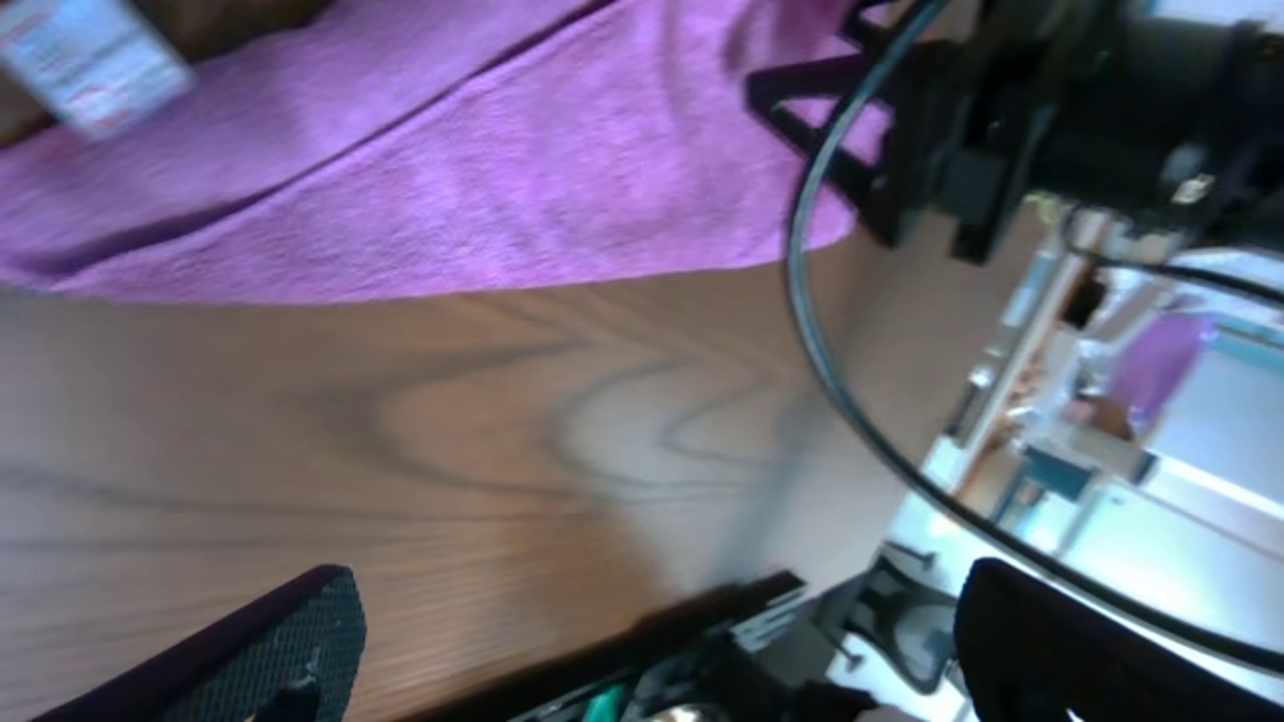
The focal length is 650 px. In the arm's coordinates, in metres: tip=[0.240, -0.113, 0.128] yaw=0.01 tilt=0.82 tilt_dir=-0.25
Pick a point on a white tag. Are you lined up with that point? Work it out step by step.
White tag: at (87, 53)
Spot straight below the gripper: (267, 267)
Error right in the image: about -0.019 m
Error up in the image: about 0.059 m
Image right, in the arm's axes = (cos(yaw), sin(yaw)) = (cos(0.01), sin(0.01)) = (1.000, 0.010)
Image up, in the arm's axes = (-sin(yaw), cos(yaw)) = (-0.010, 1.000)
Move = error right * image right + error up * image up = -0.019 * (1.000, 0.010) + 0.059 * (-0.010, 1.000) = (-0.020, 0.059) m
Goal = tip + move = (0.240, -0.113) + (-0.020, 0.059) = (0.220, -0.054) m
Length of the move = sqrt((-0.020)^2 + 0.059^2) = 0.062 m
Lined up (within 0.02 m)? 0.062 >= 0.02, so no
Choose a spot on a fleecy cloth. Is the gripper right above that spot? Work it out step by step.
Fleecy cloth: at (430, 149)
Spot straight below the gripper: (267, 267)
Error right in the image: about 0.053 m
Error up in the image: about 0.019 m
Image right, in the arm's axes = (cos(yaw), sin(yaw)) = (cos(0.01), sin(0.01)) = (1.000, 0.010)
Image up, in the arm's axes = (-sin(yaw), cos(yaw)) = (-0.010, 1.000)
Move = error right * image right + error up * image up = 0.053 * (1.000, 0.010) + 0.019 * (-0.010, 1.000) = (0.053, 0.020) m
Goal = tip + move = (0.240, -0.113) + (0.053, 0.020) = (0.293, -0.093) m
Length of the move = sqrt(0.053^2 + 0.020^2) = 0.057 m
Lined up (within 0.02 m)? 0.057 >= 0.02, so no
